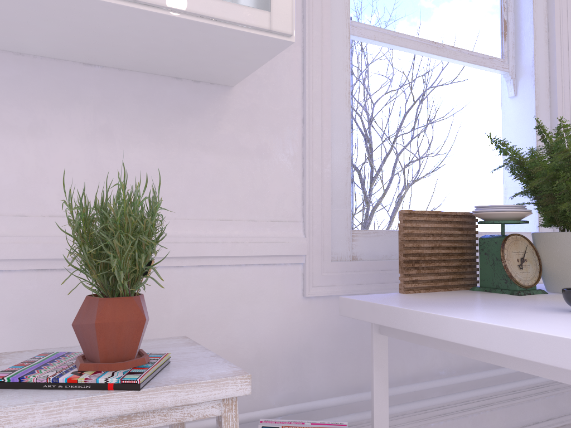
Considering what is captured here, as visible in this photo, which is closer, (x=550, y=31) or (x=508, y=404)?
(x=508, y=404)

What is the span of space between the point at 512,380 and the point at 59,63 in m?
2.00

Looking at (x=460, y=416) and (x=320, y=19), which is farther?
(x=460, y=416)

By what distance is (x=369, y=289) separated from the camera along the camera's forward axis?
1694mm

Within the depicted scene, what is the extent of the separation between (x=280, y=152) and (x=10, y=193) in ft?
2.51

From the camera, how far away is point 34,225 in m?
1.23

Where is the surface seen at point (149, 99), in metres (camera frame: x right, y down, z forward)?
(-0.38, -0.32, 1.39)

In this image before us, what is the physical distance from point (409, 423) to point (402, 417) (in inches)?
1.3

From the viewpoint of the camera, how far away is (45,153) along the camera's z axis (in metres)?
1.25

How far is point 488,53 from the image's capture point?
228 cm

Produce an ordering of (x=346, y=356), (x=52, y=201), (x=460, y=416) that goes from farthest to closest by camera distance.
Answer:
(x=460, y=416) → (x=346, y=356) → (x=52, y=201)

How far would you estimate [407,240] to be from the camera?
140 centimetres

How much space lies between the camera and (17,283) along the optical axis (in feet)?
3.98

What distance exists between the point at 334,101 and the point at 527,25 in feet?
3.95

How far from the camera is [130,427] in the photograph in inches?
30.8

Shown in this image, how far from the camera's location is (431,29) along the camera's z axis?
2113 millimetres

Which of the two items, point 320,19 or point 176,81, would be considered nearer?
point 176,81

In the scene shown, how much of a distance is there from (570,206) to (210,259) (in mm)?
978

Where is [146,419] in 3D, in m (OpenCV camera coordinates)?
(-0.22, 0.33, 0.79)

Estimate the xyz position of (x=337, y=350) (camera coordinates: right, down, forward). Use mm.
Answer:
(171, 452, 1638)

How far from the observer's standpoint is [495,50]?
230 centimetres

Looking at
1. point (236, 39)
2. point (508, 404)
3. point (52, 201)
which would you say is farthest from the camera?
point (508, 404)

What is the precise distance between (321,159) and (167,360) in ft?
3.00
